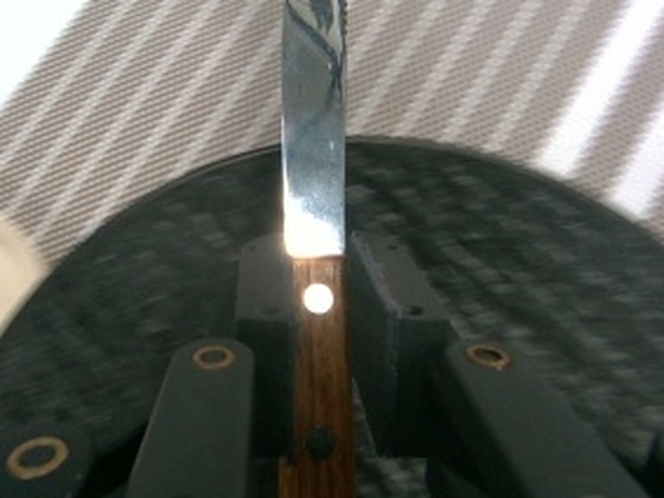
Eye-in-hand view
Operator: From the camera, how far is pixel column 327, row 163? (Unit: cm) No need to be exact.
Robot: About 10 cm from the camera.
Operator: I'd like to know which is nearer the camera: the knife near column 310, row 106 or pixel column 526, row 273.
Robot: The knife near column 310, row 106, it seems.
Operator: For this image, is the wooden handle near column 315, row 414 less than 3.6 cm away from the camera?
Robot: no
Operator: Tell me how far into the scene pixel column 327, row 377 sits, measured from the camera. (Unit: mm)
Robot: I'd say 91 mm.
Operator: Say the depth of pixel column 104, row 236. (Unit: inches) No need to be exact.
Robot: Its depth is about 5 in.
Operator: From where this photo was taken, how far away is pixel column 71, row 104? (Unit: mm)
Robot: Somewhere near 156 mm.
